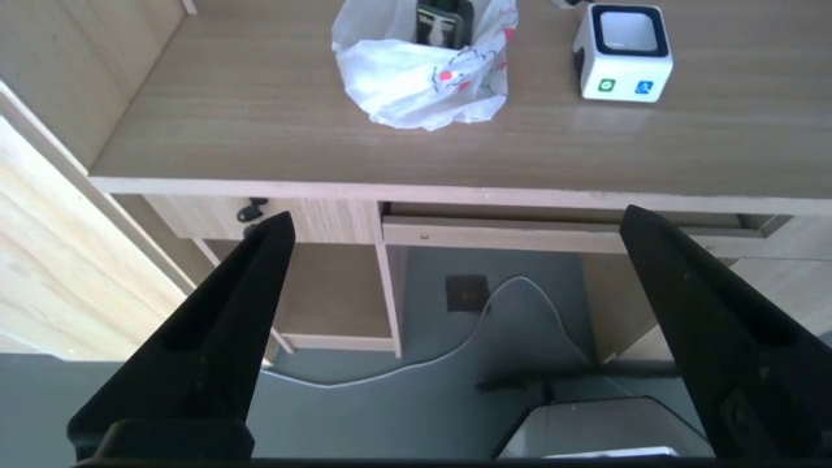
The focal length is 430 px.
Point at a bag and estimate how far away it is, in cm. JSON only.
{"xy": [423, 86], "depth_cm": 47.4}
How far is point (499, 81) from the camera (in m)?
0.535
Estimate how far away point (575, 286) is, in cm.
120.1
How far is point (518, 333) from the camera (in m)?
1.128
